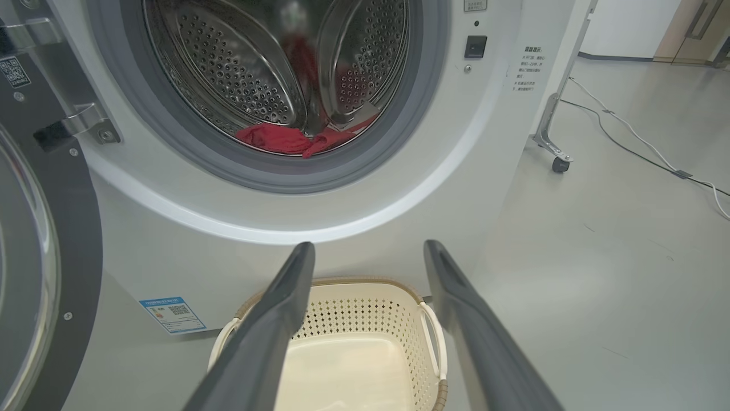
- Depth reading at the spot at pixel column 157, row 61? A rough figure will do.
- 26 cm
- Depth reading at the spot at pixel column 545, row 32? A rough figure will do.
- 27 cm
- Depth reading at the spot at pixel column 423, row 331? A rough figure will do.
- 36 cm
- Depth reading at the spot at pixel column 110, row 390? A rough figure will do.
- 37 cm
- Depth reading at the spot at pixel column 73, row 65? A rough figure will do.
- 22 cm
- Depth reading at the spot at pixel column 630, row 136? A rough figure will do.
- 129 cm
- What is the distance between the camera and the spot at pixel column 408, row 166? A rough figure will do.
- 37 cm
